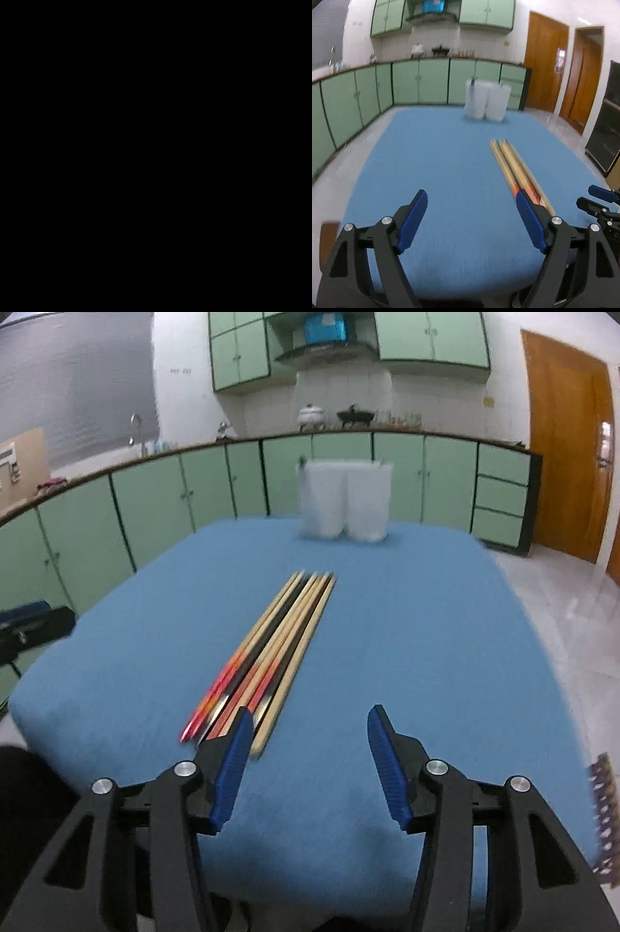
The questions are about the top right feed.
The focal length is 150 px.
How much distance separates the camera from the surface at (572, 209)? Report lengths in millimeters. about 204 millimeters
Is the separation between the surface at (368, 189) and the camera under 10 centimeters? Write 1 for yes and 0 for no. 0
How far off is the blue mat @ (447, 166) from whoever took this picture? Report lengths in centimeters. about 28.7 centimeters
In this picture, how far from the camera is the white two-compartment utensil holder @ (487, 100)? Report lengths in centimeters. about 46.6 centimeters
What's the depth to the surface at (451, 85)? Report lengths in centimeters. about 198.0 centimeters
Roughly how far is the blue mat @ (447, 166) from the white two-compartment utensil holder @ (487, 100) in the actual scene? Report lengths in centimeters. about 29.2 centimeters
